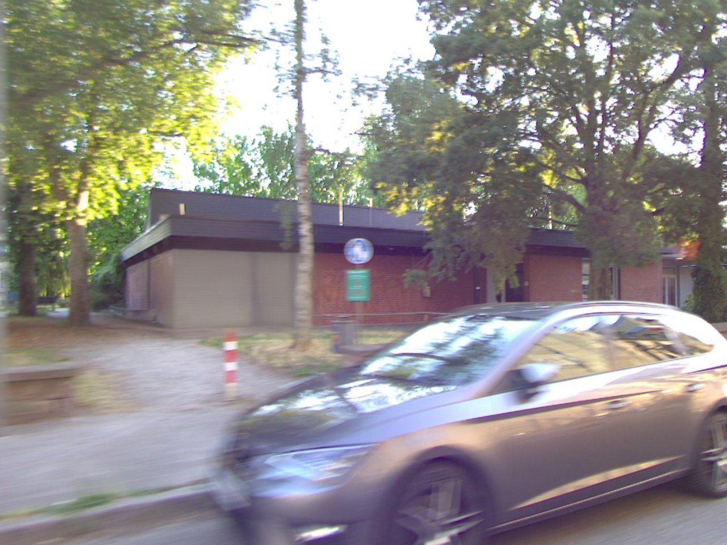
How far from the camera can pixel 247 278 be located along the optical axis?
70.2ft

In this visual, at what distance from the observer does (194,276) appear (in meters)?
20.4

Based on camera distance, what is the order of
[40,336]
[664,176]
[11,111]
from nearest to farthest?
[11,111] → [664,176] → [40,336]

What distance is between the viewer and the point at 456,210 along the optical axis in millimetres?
16950

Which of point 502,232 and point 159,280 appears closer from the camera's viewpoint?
point 502,232

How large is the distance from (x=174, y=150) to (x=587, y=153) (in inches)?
587

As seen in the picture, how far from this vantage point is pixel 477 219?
1637 centimetres

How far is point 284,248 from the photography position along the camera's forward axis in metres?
21.9

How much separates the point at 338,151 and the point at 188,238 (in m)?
9.60

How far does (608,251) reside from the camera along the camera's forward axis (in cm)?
1308

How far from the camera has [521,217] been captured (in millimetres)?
14871

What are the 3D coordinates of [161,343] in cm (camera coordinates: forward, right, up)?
(1329, -474, -160)

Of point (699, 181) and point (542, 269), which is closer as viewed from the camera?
point (699, 181)

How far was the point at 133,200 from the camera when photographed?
47.6m

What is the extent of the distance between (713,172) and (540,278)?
11599 millimetres

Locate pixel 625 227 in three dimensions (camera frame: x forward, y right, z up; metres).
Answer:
(12.65, 6.10, 1.00)

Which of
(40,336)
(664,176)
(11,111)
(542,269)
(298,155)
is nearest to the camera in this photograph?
(11,111)

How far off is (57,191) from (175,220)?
3.83 m

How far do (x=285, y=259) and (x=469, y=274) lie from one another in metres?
9.05

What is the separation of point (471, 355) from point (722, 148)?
1283 centimetres

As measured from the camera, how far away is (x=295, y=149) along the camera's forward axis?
12115 millimetres

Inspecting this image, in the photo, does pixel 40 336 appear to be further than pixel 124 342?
Yes

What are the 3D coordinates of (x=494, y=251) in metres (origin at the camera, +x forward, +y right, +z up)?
(16.10, 3.84, 0.57)
